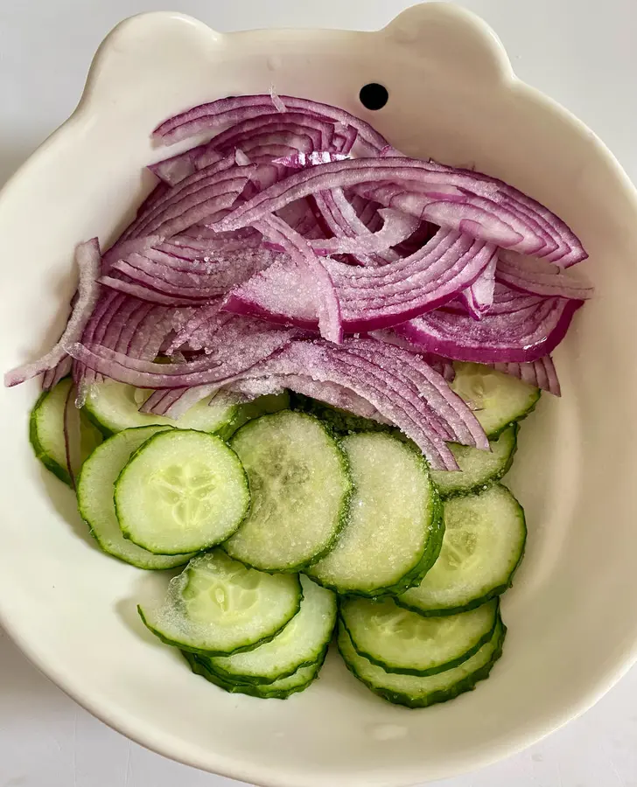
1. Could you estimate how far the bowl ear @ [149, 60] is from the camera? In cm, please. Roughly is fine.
~26 cm.
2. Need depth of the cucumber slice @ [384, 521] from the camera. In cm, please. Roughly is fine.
~27 cm.
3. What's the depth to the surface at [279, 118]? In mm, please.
~273 mm.
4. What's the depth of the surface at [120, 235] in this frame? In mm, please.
~287 mm.
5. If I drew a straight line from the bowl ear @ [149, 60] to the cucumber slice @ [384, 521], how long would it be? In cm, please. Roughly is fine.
~13 cm.
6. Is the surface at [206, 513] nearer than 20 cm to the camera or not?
No.
